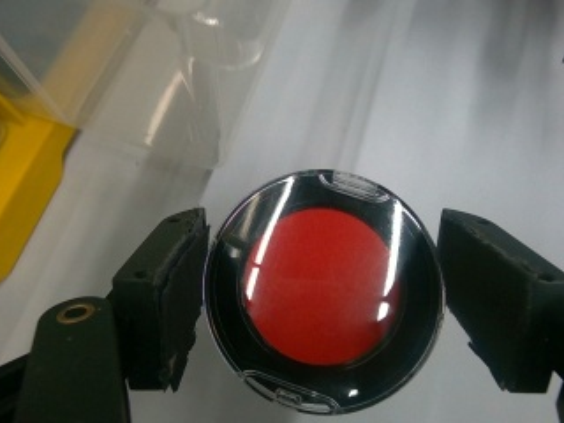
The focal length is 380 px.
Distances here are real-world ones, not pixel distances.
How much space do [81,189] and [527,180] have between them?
0.218m

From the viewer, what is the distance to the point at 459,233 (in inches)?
3.40

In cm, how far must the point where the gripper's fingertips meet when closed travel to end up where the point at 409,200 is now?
8.8

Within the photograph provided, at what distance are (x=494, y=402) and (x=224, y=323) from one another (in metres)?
0.135

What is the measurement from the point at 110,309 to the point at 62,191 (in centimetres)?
13.7

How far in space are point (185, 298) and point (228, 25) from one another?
0.189 m

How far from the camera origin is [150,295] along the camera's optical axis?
65 mm

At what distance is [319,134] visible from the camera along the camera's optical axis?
0.642ft

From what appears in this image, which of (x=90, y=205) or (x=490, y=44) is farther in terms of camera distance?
(x=490, y=44)

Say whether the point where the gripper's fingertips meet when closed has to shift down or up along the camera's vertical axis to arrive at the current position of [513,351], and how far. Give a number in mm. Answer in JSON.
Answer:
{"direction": "down", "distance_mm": 17}

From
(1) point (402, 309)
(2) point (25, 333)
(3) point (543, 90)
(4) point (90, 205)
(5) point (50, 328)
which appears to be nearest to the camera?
(5) point (50, 328)

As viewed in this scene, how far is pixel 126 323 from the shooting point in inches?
2.62

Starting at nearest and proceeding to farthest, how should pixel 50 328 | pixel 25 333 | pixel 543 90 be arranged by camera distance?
pixel 50 328
pixel 25 333
pixel 543 90

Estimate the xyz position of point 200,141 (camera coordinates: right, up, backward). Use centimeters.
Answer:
(-3.2, 2.8, -15.2)

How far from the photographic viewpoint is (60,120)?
0.156 meters

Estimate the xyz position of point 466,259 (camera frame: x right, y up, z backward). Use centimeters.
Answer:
(4.0, -1.1, -8.3)

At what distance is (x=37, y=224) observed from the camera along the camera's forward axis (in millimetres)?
172

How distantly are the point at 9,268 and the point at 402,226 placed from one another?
0.528 feet

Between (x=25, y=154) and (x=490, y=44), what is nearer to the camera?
(x=25, y=154)

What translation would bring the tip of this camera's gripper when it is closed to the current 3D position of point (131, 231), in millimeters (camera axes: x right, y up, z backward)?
(-79, -2, -60)

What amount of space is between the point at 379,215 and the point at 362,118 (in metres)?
0.122

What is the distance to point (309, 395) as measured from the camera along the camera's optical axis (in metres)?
0.079

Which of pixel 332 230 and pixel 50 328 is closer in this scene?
pixel 50 328

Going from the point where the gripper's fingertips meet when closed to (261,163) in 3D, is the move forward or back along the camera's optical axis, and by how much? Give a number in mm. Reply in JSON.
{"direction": "forward", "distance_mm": 75}

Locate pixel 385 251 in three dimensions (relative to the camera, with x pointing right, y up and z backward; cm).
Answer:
(2.4, -0.9, -8.8)

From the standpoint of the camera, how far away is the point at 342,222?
9.0 centimetres

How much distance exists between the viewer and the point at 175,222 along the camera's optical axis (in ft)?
0.292
